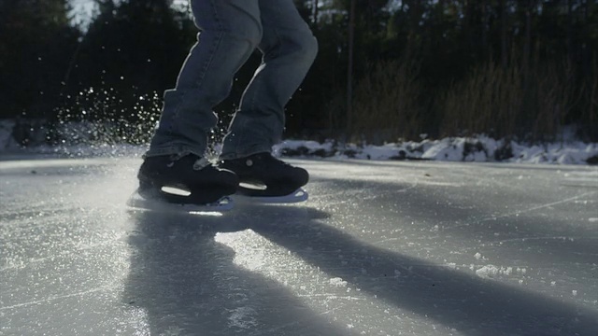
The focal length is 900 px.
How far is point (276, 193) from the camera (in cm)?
282.7
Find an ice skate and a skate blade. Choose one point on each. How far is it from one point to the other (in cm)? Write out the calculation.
Ice skate: at (183, 185), depth: about 254.5 cm
Skate blade: at (178, 207), depth: about 258.7 cm
Gap in the image plane: about 6.8 cm
Depth gap = 258.7 - 254.5 = 4.2 cm
Straight-line distance = sqrt(gap in the image plane^2 + depth gap^2) = sqrt(6.8^2 + 4.2^2) = 8.0 cm
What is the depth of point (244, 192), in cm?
289.1
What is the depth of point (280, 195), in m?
2.831
